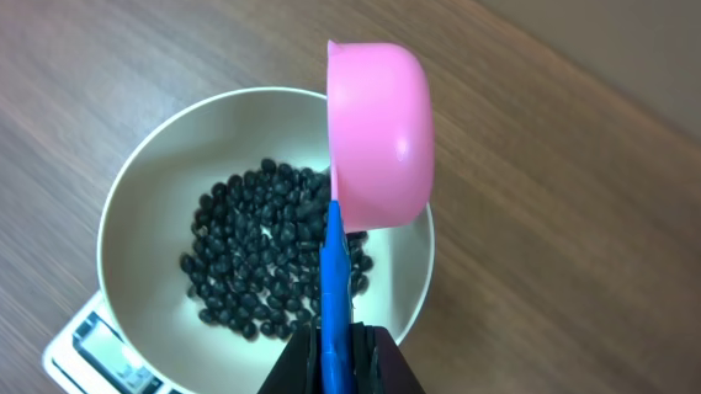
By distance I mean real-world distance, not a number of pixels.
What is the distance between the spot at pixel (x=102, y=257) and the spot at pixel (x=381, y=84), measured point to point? roughly 15.5 cm
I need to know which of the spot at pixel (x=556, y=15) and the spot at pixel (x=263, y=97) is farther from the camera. the spot at pixel (x=556, y=15)
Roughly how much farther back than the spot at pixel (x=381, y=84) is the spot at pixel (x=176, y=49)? roughly 22.4 cm
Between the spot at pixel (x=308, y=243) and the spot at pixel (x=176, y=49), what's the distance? roughly 22.6 cm
